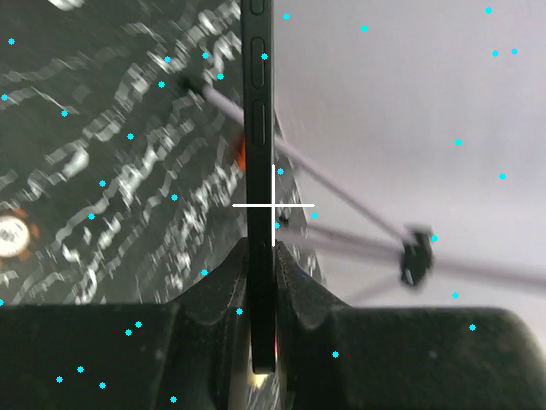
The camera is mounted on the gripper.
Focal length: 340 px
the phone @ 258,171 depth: 10 cm.
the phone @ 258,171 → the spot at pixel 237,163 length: 41 cm.
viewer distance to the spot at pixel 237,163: 50 cm.
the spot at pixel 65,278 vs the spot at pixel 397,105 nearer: The spot at pixel 65,278.
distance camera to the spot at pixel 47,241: 26 cm.
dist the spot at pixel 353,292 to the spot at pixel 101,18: 92 cm.
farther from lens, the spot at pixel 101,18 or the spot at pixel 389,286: The spot at pixel 389,286.
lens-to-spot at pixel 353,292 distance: 100 cm.
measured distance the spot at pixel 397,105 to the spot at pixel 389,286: 56 cm.
